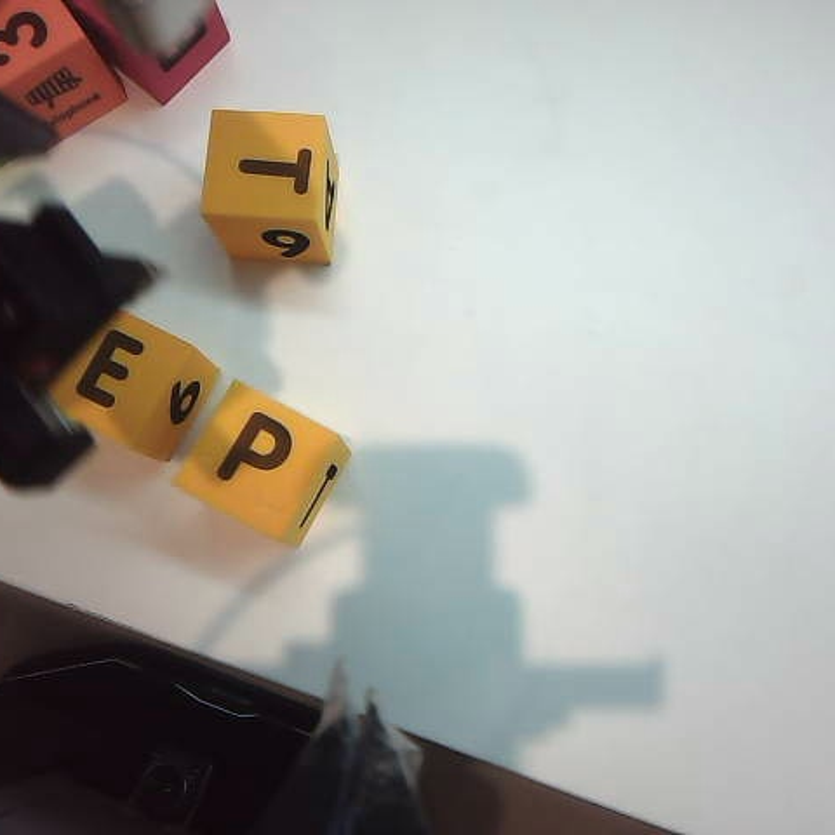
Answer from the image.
Input: Say whether the red block at x=28, y=51 is less than 20 centimetres from the pincer tips.
Output: nope
Input: Alignment to the pink block at x=160, y=77, two components please: lateral and vertical. Round it. Write numbers in words.
Output: left: thirteen centimetres, up: two centimetres
